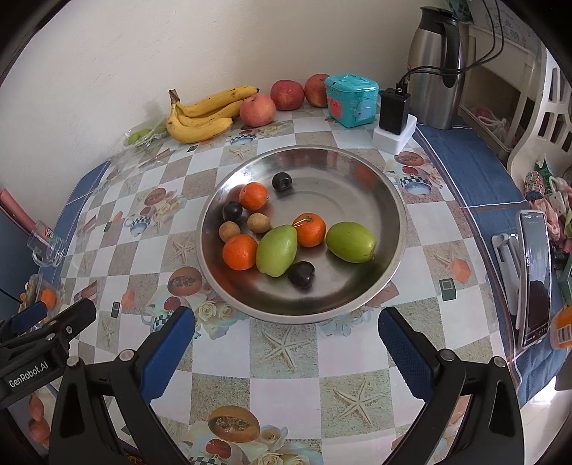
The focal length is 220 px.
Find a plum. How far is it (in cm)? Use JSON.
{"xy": [301, 274], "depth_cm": 21.4}
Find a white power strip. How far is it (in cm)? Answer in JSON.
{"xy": [391, 142], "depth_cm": 28.8}
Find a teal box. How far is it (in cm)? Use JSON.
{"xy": [352, 100], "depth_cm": 29.6}
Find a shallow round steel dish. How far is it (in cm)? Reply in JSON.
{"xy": [390, 200], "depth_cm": 22.6}
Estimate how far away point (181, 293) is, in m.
0.245
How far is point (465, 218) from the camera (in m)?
0.223
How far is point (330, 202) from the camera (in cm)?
27.2
